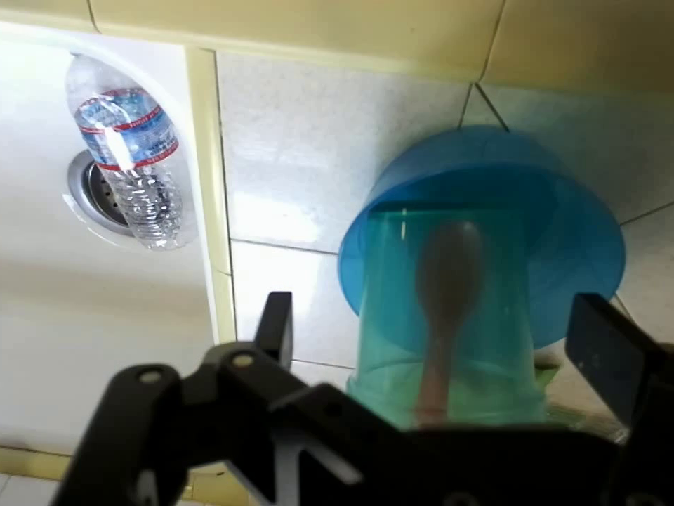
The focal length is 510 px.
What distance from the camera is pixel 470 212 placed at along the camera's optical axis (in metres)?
0.216

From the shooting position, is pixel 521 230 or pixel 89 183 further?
pixel 89 183

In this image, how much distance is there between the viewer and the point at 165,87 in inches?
9.83

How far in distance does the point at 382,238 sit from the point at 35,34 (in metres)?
0.175

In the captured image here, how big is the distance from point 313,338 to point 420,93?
0.606 ft

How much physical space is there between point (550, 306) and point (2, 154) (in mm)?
513

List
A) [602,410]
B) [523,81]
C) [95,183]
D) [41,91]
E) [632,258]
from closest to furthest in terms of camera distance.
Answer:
[523,81]
[632,258]
[602,410]
[41,91]
[95,183]

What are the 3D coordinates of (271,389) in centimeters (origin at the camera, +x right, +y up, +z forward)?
(-1.3, -2.7, 10.3)

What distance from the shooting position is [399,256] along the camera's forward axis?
216 mm

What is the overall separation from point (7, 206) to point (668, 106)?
1.947 feet

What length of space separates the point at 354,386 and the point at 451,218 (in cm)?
8.3

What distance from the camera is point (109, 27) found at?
210 millimetres

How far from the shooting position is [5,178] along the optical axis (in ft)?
1.716

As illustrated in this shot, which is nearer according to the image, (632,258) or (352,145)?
(352,145)

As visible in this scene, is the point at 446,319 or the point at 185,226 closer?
the point at 446,319

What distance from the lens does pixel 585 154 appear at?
0.232 m

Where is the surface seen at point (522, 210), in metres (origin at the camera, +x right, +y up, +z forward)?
(0.081, 0.018, 0.225)

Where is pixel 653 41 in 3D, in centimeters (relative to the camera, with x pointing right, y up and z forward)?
(11.6, 7.8, 19.1)

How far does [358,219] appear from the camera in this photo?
211 mm

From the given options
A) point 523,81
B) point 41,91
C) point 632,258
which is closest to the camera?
point 523,81

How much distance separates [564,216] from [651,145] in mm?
47

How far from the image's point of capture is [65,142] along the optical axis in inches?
19.08

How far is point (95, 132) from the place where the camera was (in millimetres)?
401
